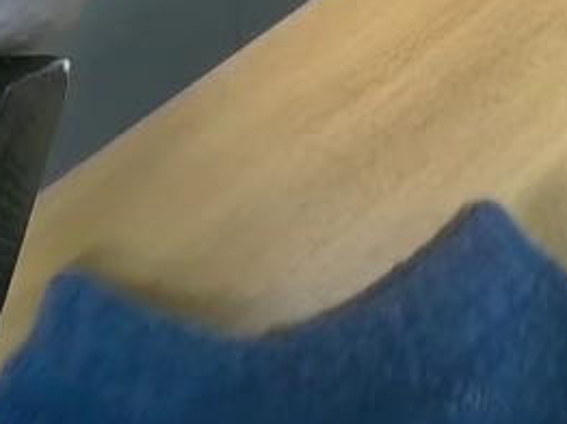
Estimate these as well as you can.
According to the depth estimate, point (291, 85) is 15.7 cm from the camera.
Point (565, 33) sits 15.9 cm from the camera.
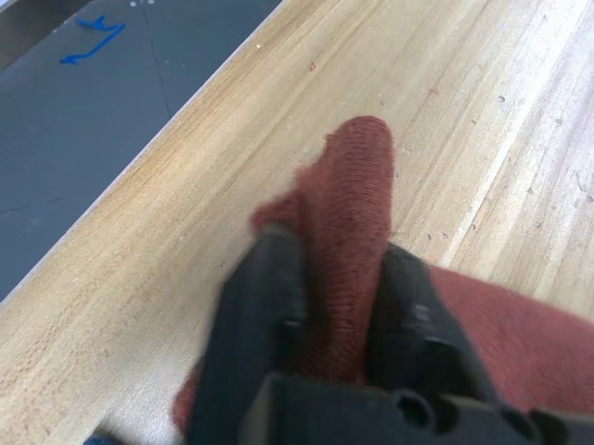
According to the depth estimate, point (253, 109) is 15.9 cm from the camera.
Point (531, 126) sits 15.4 cm from the camera.
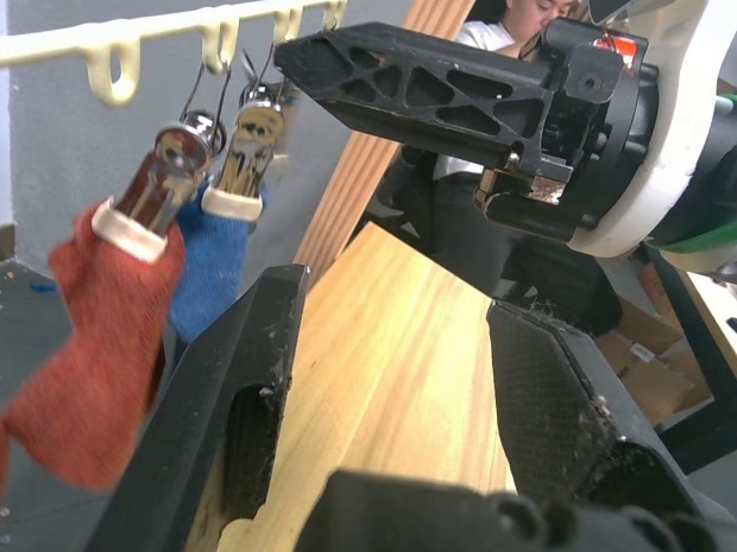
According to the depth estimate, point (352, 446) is 38.7 cm from the camera.
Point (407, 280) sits 61.5 cm from the camera.
